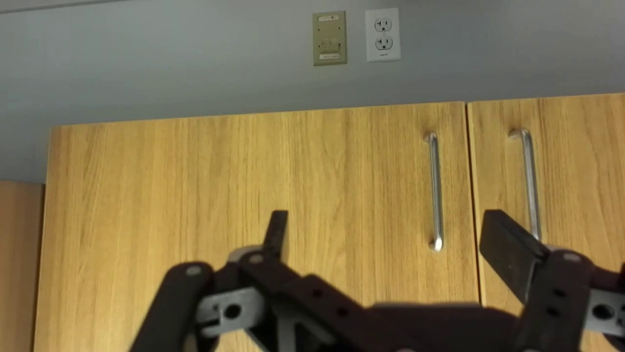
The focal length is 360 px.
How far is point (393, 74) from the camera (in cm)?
74.4
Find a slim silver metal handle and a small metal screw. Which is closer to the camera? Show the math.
Slim silver metal handle: pixel (430, 138), depth ≈ 46.2 cm
Small metal screw: pixel (194, 270), depth ≈ 10.7 cm
Depths: 10.7 < 46.2
Closer: small metal screw
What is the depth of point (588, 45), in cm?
69.4
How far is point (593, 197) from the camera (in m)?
0.409
